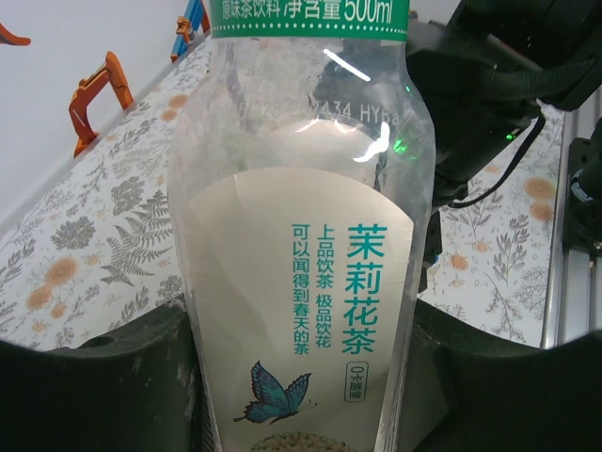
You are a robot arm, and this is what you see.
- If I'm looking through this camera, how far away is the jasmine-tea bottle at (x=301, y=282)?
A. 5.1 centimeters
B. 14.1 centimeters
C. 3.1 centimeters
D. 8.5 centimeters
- D.
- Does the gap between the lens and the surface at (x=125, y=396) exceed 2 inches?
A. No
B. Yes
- B.
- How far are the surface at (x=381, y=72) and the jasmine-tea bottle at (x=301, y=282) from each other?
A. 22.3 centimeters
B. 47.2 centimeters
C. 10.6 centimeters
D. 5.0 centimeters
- D.
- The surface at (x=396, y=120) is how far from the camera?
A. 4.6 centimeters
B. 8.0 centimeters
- B.
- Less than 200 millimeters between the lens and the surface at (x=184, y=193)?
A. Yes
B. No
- A.
